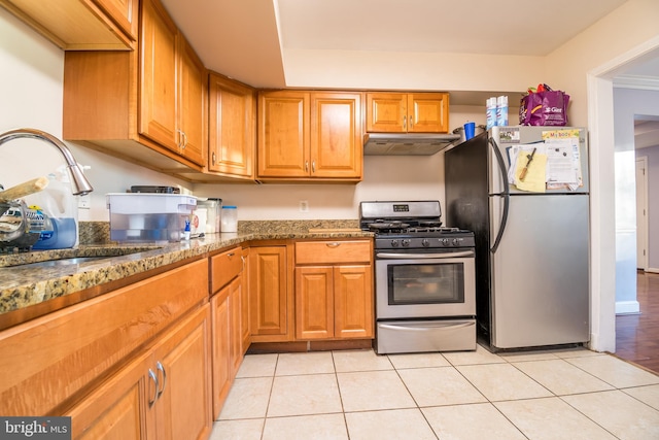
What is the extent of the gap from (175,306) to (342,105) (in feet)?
6.65

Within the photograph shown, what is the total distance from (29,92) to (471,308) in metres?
2.70

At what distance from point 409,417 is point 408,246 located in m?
1.05

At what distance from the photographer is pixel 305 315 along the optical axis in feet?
6.84

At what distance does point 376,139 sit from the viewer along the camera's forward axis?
2.24 m

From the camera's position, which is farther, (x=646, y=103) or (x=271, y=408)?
(x=646, y=103)

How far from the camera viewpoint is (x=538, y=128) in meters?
2.06

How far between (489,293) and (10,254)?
99.4 inches

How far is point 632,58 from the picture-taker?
186cm

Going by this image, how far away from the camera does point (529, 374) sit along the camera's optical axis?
1.79 metres

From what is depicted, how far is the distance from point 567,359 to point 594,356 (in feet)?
0.73

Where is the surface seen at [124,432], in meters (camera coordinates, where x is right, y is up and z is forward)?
(-0.47, -0.48, 0.64)

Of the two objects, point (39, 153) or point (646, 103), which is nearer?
point (39, 153)

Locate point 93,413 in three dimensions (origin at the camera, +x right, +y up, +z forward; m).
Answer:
(-0.46, -0.37, 0.55)

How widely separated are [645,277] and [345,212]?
5.43 meters

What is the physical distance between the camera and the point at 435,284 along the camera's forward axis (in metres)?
2.10

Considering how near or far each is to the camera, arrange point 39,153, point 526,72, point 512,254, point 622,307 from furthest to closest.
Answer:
point 622,307, point 526,72, point 512,254, point 39,153

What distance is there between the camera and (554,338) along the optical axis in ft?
6.77

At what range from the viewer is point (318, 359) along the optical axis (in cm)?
202

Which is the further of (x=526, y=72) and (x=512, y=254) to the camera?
(x=526, y=72)

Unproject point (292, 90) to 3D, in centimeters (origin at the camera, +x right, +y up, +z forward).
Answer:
(-30, 108, 235)

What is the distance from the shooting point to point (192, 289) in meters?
1.03

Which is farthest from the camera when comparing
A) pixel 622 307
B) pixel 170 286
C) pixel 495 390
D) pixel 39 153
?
pixel 622 307
